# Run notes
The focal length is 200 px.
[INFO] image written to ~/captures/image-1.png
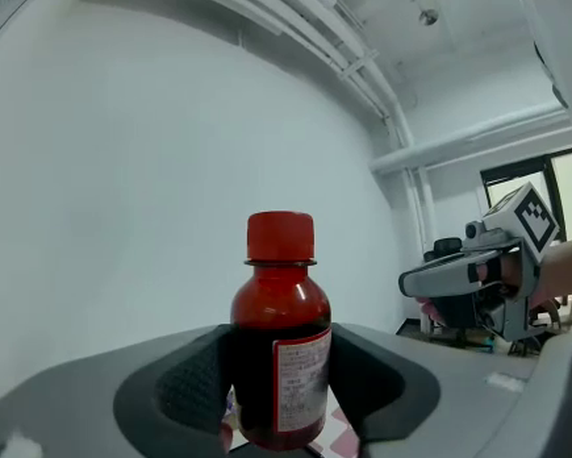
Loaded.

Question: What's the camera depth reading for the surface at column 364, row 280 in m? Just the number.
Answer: 1.53

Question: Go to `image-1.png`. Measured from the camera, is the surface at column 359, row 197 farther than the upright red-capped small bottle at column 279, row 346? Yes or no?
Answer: Yes.

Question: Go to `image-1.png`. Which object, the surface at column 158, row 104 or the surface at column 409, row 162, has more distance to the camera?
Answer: surface at column 409, row 162

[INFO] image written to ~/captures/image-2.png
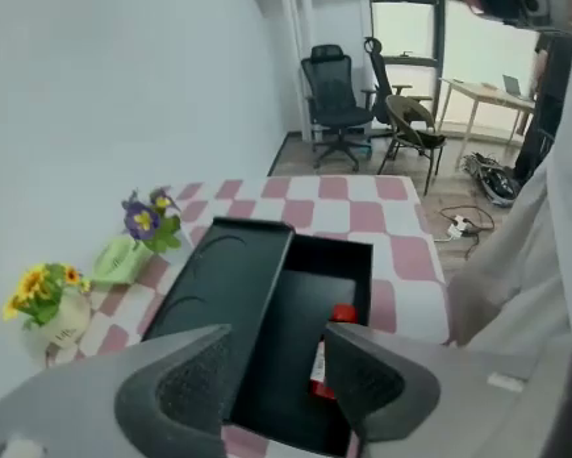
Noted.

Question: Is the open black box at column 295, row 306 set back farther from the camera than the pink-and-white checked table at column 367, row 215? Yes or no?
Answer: No.

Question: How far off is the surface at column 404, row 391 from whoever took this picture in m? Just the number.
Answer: 0.05

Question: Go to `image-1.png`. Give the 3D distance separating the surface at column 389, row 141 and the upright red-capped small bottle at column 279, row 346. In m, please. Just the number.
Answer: 2.62

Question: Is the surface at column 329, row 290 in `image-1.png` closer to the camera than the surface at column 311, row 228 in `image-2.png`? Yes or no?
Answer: No.

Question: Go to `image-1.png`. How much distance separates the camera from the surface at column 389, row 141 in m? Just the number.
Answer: 2.11

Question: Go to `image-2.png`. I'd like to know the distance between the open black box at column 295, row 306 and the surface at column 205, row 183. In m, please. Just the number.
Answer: 0.46

